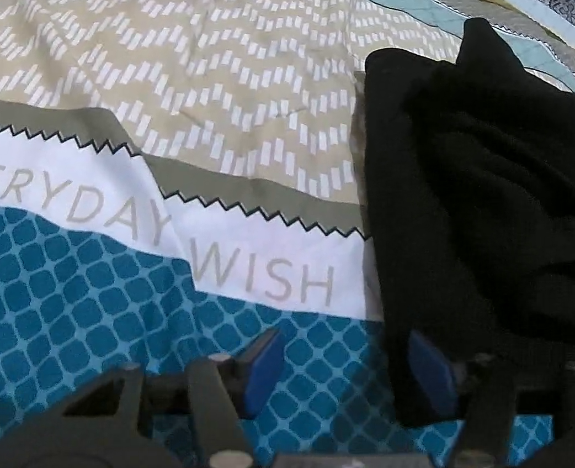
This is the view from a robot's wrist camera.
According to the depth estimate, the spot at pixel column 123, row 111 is 19.7 centimetres from the camera.
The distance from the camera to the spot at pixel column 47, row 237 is 15.0 centimetres.
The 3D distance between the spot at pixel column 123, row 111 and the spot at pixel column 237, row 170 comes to 7.0 centimetres.
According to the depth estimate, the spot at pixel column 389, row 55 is 26.6 centimetres from the camera.
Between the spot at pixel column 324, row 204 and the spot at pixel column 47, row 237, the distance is 13.5 centimetres.
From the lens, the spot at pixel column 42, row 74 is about 18.9 centimetres away.
